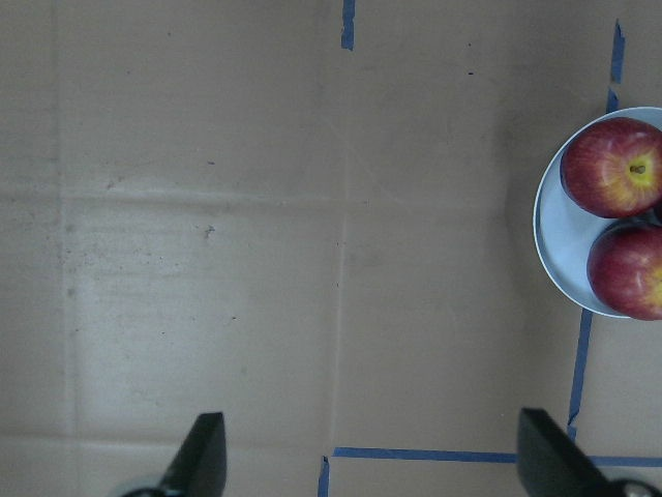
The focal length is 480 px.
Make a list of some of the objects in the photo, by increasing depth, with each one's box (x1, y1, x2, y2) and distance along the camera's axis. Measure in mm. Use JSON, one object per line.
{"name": "red apple", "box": [561, 117, 662, 217], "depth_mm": 359}
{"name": "red apple", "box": [588, 223, 662, 320], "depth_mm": 382}
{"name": "white bowl", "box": [533, 107, 662, 318], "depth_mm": 429}

